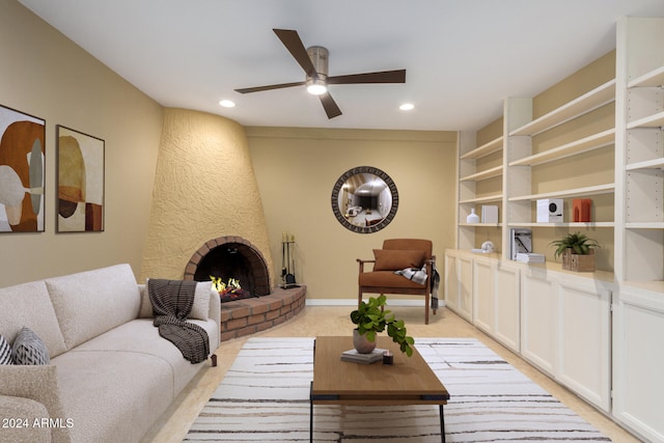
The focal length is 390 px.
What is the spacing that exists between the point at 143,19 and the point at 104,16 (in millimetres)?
253

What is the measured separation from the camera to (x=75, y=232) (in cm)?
304

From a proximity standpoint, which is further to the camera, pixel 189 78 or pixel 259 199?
pixel 259 199

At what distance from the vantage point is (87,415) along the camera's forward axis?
151cm

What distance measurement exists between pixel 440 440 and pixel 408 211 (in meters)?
3.82

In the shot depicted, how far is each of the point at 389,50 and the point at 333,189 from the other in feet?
9.05

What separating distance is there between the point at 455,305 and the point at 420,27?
361 cm

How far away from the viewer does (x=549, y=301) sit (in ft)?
9.70

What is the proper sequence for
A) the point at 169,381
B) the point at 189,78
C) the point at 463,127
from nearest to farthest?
the point at 169,381, the point at 189,78, the point at 463,127

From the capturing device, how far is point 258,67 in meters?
3.31

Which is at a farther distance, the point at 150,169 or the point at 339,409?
the point at 150,169

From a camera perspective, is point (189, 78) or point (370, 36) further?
point (189, 78)

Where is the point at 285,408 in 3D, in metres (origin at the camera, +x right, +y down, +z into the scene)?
(-0.29, 1.18, 2.43)

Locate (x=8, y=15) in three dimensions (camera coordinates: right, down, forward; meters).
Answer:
(-1.96, -1.25, 2.34)

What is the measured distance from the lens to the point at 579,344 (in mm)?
2604

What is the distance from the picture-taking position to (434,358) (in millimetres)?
3359

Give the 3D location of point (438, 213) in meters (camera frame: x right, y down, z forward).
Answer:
(1.55, -0.12, 5.64)

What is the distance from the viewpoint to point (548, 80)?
348cm

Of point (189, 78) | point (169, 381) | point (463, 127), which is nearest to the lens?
point (169, 381)

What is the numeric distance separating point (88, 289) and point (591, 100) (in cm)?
378

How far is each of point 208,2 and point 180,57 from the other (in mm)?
912

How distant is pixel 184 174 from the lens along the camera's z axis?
14.8 ft

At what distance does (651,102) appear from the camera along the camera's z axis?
2398 mm
